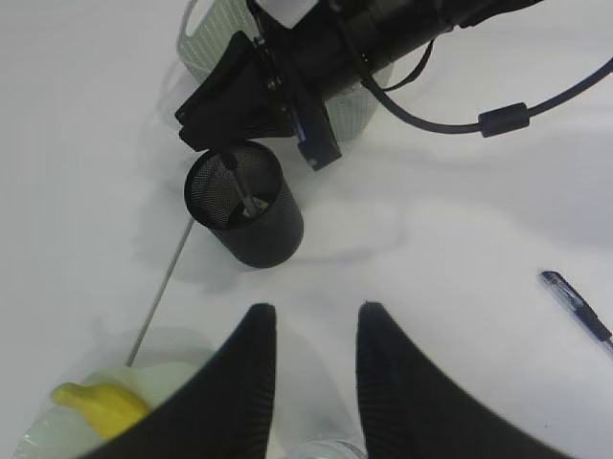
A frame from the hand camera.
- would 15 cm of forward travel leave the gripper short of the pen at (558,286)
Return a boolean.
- True
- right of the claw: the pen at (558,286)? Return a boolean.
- True
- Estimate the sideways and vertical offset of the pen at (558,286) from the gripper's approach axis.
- 20.7 cm right, 12.8 cm down
